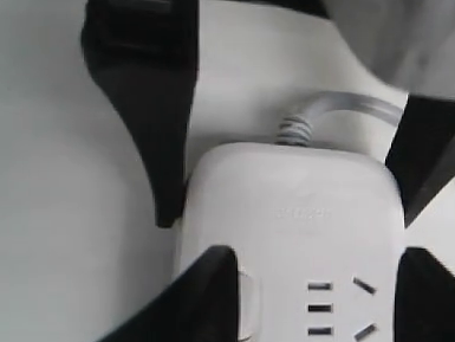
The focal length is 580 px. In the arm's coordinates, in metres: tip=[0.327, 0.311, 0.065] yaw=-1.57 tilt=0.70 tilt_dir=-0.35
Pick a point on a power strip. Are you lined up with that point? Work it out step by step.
Power strip: at (310, 218)
Where the gripper would land, going straight down: (264, 321)
Error right in the image ≈ 0.013 m
Error up in the image ≈ 0.031 m
Image right, in the arm's axes = (cos(yaw), sin(yaw)) = (cos(-1.57), sin(-1.57)) = (0.001, -1.000)
Image up, in the arm's axes = (-sin(yaw), cos(yaw)) = (1.000, 0.001)
Move = error right * image right + error up * image up = 0.013 * (0.001, -1.000) + 0.031 * (1.000, 0.001) = (0.031, -0.013) m
Goal = tip + move = (0.327, 0.311) + (0.031, -0.013) = (0.358, 0.298) m
Length of the move = sqrt(0.031^2 + (-0.013)^2) = 0.034 m
Lined up (within 0.02 m)? 0.034 >= 0.02, so no
